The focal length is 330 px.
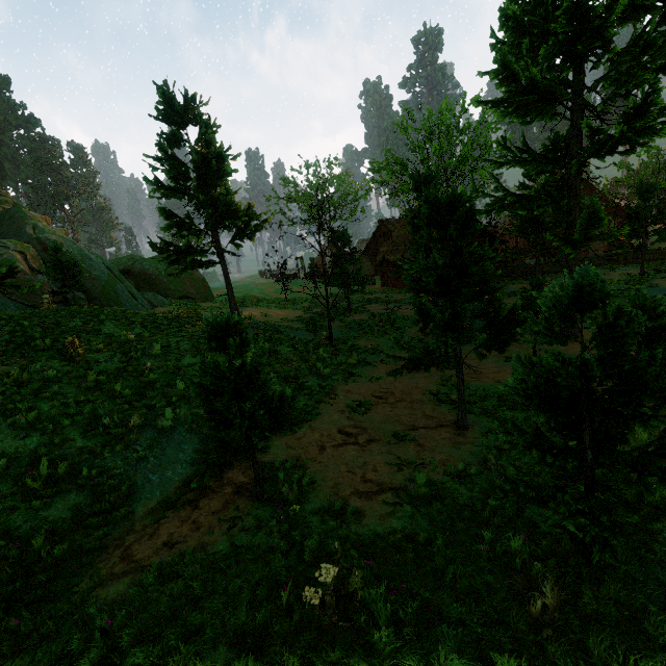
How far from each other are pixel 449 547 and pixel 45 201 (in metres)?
80.4

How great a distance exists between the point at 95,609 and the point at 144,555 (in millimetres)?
1325

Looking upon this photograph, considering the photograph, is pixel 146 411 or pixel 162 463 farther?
pixel 146 411

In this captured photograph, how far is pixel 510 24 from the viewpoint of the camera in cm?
1278

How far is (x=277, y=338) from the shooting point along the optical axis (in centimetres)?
1647

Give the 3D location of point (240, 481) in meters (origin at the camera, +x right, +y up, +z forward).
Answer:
(-1.94, -3.12, 7.01)

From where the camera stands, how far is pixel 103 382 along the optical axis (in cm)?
970

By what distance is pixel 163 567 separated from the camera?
487 centimetres

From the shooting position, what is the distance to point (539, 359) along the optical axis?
12.7ft

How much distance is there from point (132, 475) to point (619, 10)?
18.2 metres

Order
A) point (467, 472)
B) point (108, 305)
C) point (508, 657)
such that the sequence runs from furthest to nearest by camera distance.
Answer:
1. point (108, 305)
2. point (467, 472)
3. point (508, 657)

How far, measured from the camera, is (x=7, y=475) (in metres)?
6.23

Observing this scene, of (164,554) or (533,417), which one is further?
(164,554)

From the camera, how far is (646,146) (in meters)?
12.3

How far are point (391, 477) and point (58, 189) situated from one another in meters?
78.2

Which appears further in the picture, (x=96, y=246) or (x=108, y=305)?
(x=96, y=246)

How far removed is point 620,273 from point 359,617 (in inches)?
1234

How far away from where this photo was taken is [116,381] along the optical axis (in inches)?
393

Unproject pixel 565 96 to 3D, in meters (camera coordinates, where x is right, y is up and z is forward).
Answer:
(9.40, 9.56, 13.45)

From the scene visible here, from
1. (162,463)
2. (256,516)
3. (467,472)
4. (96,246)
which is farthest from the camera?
(96,246)

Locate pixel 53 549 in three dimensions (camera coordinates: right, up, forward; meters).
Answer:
(-4.24, -3.29, 5.05)

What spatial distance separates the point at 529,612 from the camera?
11.7 feet

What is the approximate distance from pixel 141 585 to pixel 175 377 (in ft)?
24.1
